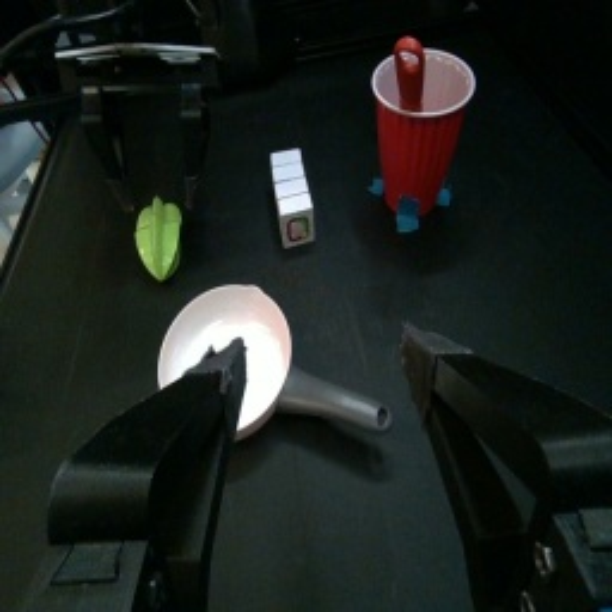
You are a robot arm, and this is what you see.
Operator: Could you tell me whether the red cup would fit into a gap 4.9 inches wide? (Y/N)
Robot: Y
Operator: Which one's further back, the handle or the sushi roll?
Robot: the sushi roll
Operator: Not the length, the width: how wide is the green-yellow starfruit?
Robot: 1.9 inches
Operator: What distance separates the green-yellow starfruit from the camera?
Robot: 16.2 inches
